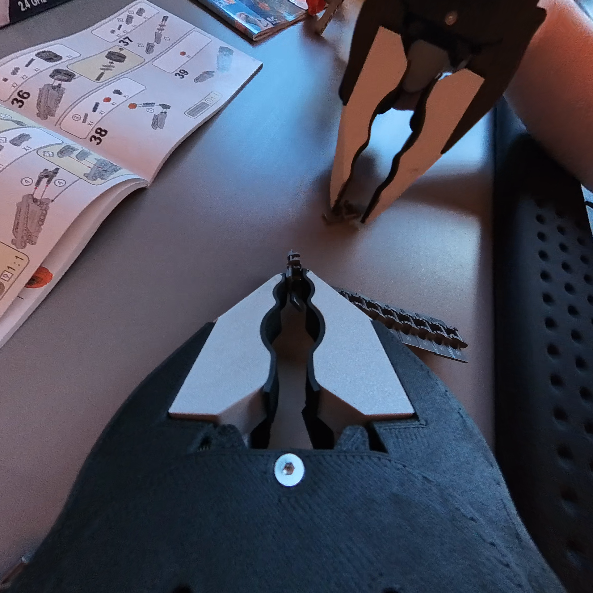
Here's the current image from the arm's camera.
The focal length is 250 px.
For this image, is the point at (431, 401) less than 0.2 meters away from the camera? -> Yes
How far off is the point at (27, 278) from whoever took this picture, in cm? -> 12.4
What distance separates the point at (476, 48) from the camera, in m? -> 0.143
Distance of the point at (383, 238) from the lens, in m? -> 0.204
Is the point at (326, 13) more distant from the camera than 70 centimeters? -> No
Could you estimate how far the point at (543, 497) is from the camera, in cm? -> 13.6
